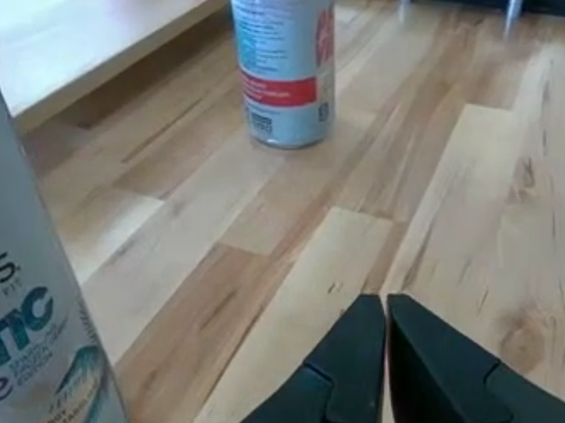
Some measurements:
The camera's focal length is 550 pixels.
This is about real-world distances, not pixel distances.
pixel (512, 222) distance from pixel (495, 248): 1.0 inches
pixel (512, 222) observed depth: 11.2 inches
depth order pixel (427, 330) vs pixel (340, 111) - farther: Pixel (340, 111)
pixel (262, 176) observed depth: 13.0 inches
pixel (314, 208) depth from viewpoint: 11.9 inches
